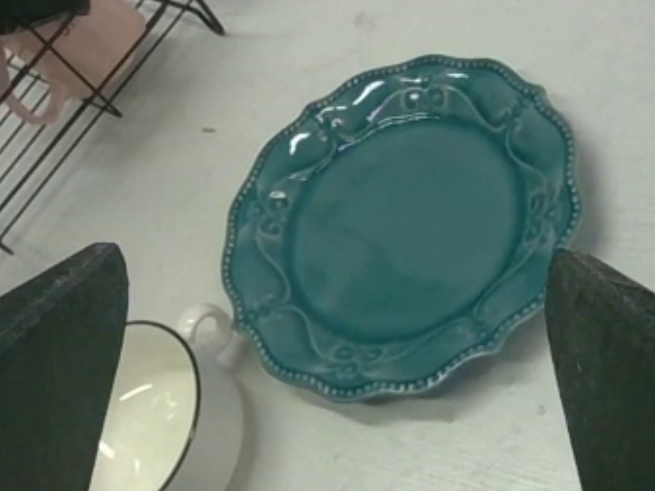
1. What would you say the width of the teal plate is? Measure in cm.
19.8
2. Find the real distance, not the image one, between the white mug at (195, 431) and the teal plate at (407, 208). Measure in cm.
16.0
3. Report the depth value at the white mug at (195, 431). Measure in cm.
38.8
